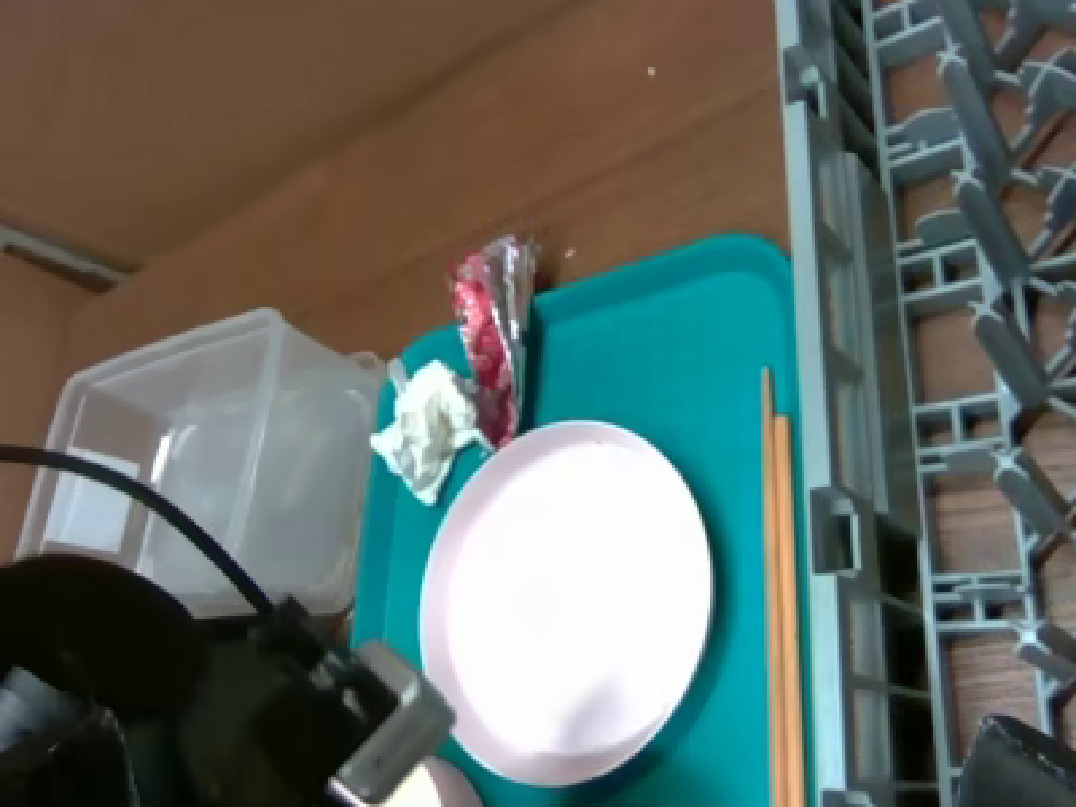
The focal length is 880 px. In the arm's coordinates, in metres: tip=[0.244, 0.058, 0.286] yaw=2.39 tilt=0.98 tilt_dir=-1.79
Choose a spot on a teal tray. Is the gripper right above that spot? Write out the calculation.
Teal tray: at (660, 337)
Where the gripper would land: (1027, 776)
Offset right in the picture ≈ -0.145 m
Offset up in the picture ≈ 0.224 m
Picture right, in the arm's axes = (cos(yaw), sin(yaw)) = (cos(2.39), sin(2.39)) = (-0.731, 0.683)
Picture up, in the arm's axes = (-sin(yaw), cos(yaw)) = (-0.683, -0.731)
Move = offset right · picture right + offset up · picture up = -0.145 · (-0.731, 0.683) + 0.224 · (-0.683, -0.731) = (-0.047, -0.263) m
Target = tip + move = (0.244, 0.058) + (-0.047, -0.263) = (0.197, -0.205) m
Distance to move = √((-0.047)² + (-0.263)²) = 0.267 m
Lined up (within 0.02 m)? 0.267 ≥ 0.02, so no
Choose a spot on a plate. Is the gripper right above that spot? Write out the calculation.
Plate: at (568, 555)
Where the gripper would land: (1027, 776)
Offset right in the picture ≈ -0.208 m
Offset up in the picture ≈ 0.111 m
Picture right, in the arm's axes = (cos(yaw), sin(yaw)) = (cos(2.39), sin(2.39)) = (-0.731, 0.683)
Picture up, in the arm's axes = (-sin(yaw), cos(yaw)) = (-0.683, -0.731)
Move = offset right · picture right + offset up · picture up = -0.208 · (-0.731, 0.683) + 0.111 · (-0.683, -0.731) = (0.076, -0.223) m
Target = tip + move = (0.244, 0.058) + (0.076, -0.223) = (0.320, -0.165) m
Distance to move = √(0.076² + (-0.223)²) = 0.236 m
Lined up (within 0.02 m)? 0.236 ≥ 0.02, so no
